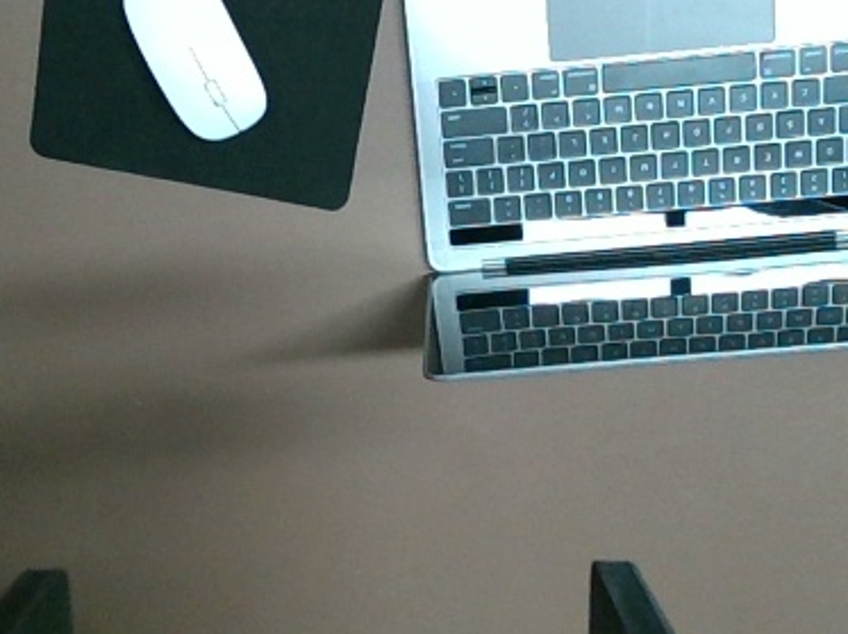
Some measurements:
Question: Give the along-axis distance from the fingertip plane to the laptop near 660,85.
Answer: 377 millimeters

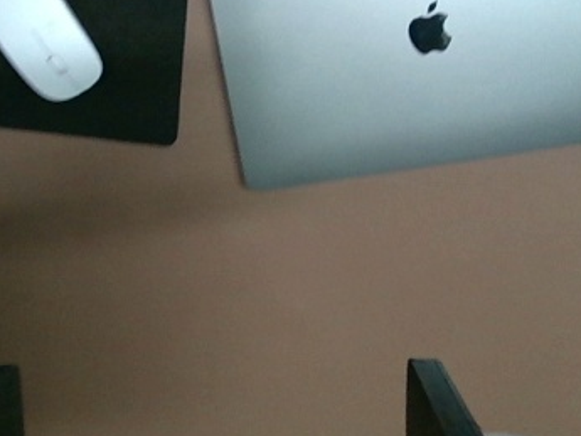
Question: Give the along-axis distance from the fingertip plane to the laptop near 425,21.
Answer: 319 millimeters

